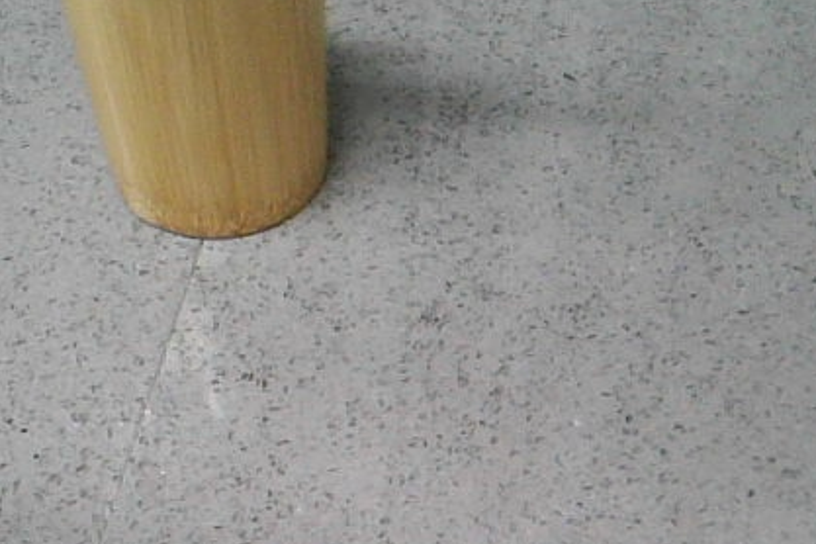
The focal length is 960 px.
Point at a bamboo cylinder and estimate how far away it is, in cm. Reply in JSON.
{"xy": [202, 55], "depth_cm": 27.8}
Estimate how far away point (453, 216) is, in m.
0.347
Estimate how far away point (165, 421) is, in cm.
30.2
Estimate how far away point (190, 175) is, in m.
0.316
